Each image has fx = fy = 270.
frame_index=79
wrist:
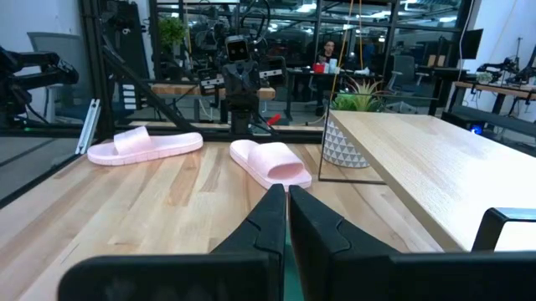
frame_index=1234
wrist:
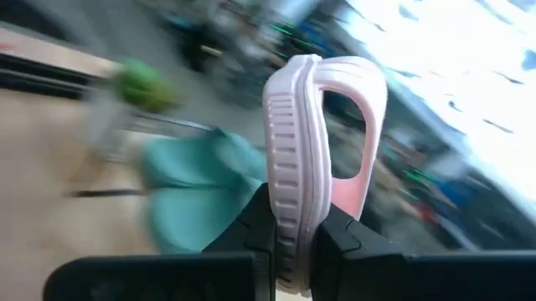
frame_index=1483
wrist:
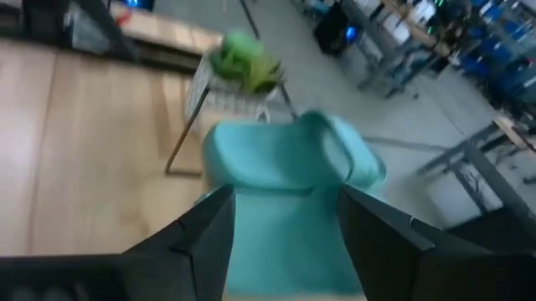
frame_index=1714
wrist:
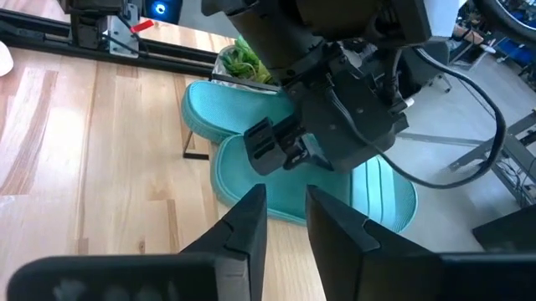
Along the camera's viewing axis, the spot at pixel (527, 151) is 2.16 m out.
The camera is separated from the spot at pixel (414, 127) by 2.76 m.
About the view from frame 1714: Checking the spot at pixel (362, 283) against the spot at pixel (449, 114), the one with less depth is the spot at pixel (362, 283).
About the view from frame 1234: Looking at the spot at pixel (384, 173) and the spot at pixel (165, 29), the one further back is the spot at pixel (165, 29).
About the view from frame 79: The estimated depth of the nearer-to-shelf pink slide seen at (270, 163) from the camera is 0.51 m.
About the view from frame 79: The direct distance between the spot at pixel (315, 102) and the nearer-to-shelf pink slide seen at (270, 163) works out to 4.19 m.
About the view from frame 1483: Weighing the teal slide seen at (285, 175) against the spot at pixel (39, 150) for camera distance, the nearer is the teal slide seen at (285, 175).
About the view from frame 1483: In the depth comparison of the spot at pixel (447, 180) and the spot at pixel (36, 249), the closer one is the spot at pixel (36, 249).
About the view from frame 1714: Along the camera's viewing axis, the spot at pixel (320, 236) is 0.09 m out.
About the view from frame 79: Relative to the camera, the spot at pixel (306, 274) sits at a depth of 0.08 m.
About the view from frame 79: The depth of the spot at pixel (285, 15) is 4.20 m.
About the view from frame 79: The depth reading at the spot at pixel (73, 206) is 0.42 m.
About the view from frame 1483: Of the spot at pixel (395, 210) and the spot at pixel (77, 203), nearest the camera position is the spot at pixel (395, 210).
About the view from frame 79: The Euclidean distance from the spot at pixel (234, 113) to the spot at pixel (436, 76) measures 3.95 m.
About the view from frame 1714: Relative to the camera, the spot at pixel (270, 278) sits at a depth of 0.40 m.
